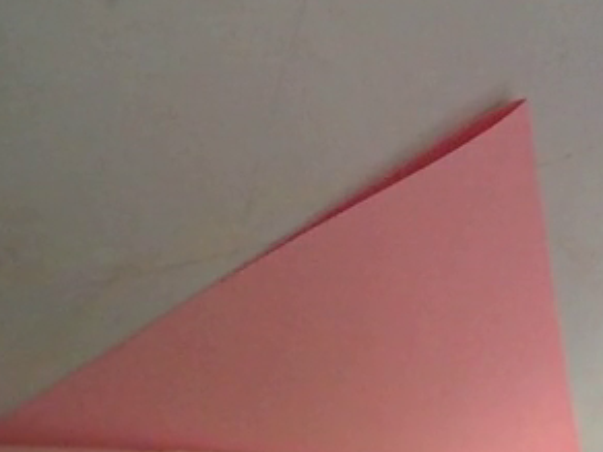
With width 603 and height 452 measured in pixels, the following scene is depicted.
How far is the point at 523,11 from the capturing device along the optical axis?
7.6cm

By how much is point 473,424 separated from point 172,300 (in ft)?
0.14

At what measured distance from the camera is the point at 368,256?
0.07 meters

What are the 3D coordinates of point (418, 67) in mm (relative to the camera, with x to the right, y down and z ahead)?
(10, -14, 71)

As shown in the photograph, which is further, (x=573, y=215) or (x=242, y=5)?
(x=573, y=215)

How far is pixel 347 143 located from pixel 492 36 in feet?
0.06

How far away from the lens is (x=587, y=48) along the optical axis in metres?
0.08

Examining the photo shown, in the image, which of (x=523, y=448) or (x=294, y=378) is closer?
(x=294, y=378)

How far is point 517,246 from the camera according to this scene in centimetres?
8.5

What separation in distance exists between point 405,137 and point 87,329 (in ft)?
0.10

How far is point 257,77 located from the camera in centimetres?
6.2

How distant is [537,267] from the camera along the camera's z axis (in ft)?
0.29

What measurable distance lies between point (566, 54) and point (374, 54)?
25 mm

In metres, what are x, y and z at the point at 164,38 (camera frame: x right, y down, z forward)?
(-0.009, -0.012, 0.057)

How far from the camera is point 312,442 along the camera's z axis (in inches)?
2.93

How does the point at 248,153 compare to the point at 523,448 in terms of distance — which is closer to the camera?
the point at 248,153

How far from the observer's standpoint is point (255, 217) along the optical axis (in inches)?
2.56

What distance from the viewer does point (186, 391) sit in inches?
2.57

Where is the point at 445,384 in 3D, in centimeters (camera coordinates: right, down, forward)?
(1.5, 1.7, 8.4)
